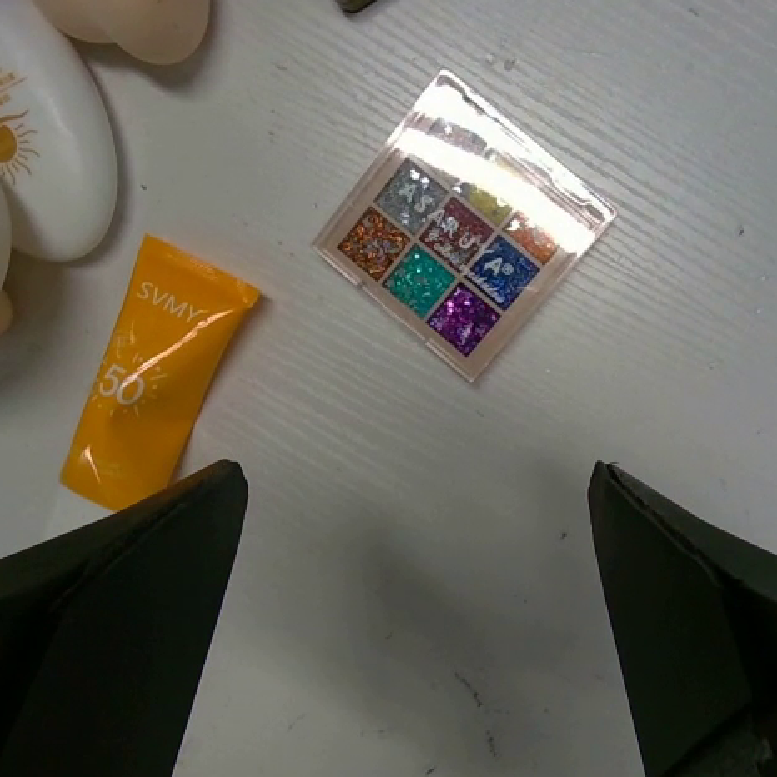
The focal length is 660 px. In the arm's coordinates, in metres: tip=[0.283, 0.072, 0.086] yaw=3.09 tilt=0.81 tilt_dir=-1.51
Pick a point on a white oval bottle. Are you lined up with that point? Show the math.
White oval bottle: at (0, 80)
Going straight down, the gripper lands at: (450, 436)
Error right in the picture: about -0.140 m
Error up in the picture: about 0.112 m
Picture right, in the arm's axes = (cos(yaw), sin(yaw)) = (cos(3.09), sin(3.09)) = (-0.999, 0.052)
Picture up, in the arm's axes = (-sin(yaw), cos(yaw)) = (-0.052, -0.999)
Move = error right * picture right + error up * picture up = -0.140 * (-0.999, 0.052) + 0.112 * (-0.052, -0.999) = (0.134, -0.119) m
Target = tip + move = (0.283, 0.072) + (0.134, -0.119) = (0.417, -0.047) m
Length of the move = sqrt(0.134^2 + (-0.119)^2) = 0.179 m
Lined up (within 0.02 m)? 0.179 >= 0.02, so no
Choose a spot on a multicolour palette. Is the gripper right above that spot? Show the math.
Multicolour palette: at (464, 222)
Going straight down, the gripper lands at: (450, 436)
Error right in the picture: about 0.004 m
Error up in the picture: about 0.070 m
Picture right, in the arm's axes = (cos(yaw), sin(yaw)) = (cos(3.09), sin(3.09)) = (-0.999, 0.052)
Picture up, in the arm's axes = (-sin(yaw), cos(yaw)) = (-0.052, -0.999)
Move = error right * picture right + error up * picture up = 0.004 * (-0.999, 0.052) + 0.070 * (-0.052, -0.999) = (-0.008, -0.070) m
Target = tip + move = (0.283, 0.072) + (-0.008, -0.070) = (0.275, 0.002) m
Length of the move = sqrt((-0.008)^2 + (-0.070)^2) = 0.070 m
Lined up (within 0.02 m)? 0.070 >= 0.02, so no
